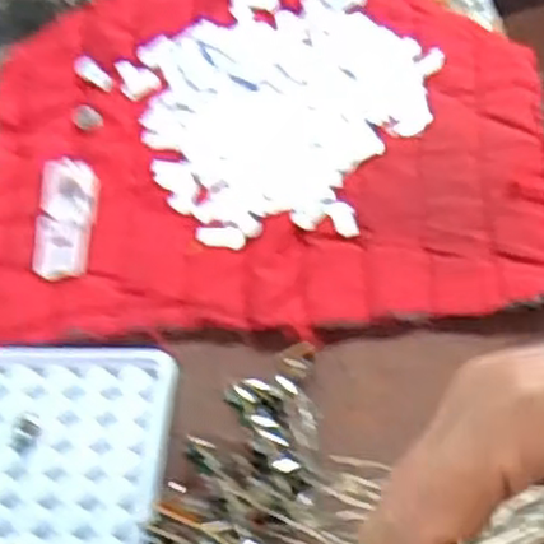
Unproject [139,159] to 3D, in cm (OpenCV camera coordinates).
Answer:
(-6.2, -5.3, 46.2)

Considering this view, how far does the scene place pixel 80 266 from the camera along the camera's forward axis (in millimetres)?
435

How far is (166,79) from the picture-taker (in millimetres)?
483

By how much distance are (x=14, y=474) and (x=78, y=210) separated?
127 mm

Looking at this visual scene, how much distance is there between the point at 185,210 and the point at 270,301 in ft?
0.218

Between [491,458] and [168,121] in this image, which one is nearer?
[491,458]

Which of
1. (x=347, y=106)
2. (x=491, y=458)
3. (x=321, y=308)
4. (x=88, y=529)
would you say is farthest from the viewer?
(x=347, y=106)

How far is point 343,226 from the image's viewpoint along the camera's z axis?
16.73 inches

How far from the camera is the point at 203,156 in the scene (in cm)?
45.3

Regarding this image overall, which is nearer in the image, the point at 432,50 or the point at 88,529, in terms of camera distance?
the point at 88,529

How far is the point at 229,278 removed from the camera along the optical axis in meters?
0.417

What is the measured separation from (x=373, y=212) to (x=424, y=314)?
58 mm

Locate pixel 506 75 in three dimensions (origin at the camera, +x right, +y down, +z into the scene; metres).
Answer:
(0.114, -0.095, 0.455)

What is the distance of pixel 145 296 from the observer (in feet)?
1.385

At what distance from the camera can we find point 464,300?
15.50 inches

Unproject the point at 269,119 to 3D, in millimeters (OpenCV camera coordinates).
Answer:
(-1, -72, 456)

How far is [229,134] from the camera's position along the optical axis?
0.455 metres

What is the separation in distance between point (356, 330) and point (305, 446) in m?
0.063

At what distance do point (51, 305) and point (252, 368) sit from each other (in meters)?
0.094

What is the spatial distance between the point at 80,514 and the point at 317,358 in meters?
0.112

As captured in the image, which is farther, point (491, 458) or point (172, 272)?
point (172, 272)

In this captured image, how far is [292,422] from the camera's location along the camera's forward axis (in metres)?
0.377

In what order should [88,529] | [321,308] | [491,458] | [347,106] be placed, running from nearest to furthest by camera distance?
[491,458] < [88,529] < [321,308] < [347,106]
